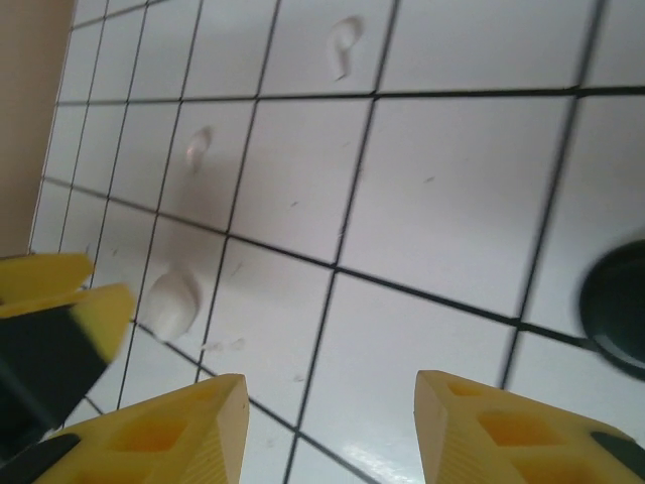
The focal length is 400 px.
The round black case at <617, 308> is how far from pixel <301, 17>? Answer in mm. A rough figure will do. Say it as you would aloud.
two hundred forty-six millimetres
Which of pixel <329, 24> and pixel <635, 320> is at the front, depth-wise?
pixel <635, 320>
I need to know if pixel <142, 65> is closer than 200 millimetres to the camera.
nope
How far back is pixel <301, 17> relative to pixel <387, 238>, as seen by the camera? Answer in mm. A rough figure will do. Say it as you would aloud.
fifty-four millimetres
